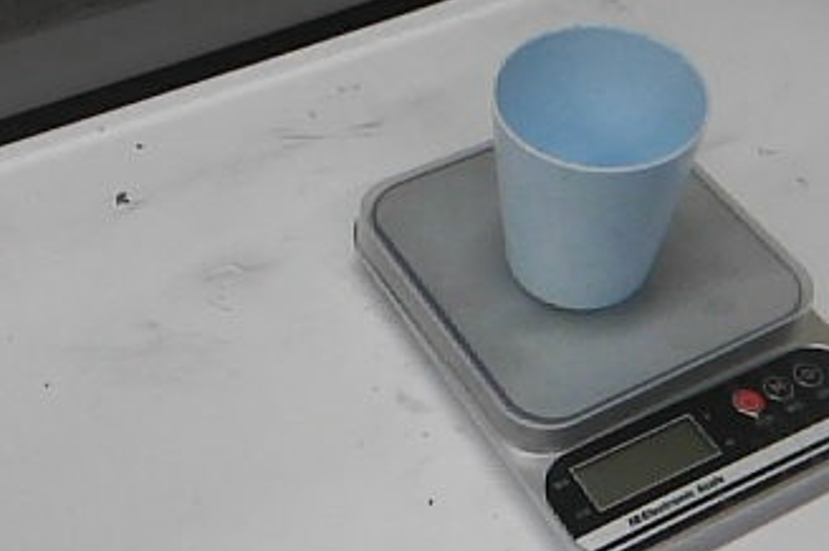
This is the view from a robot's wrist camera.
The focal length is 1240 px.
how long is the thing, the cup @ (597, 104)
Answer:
101mm
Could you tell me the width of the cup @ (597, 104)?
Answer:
66mm
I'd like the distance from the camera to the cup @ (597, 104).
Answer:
464mm
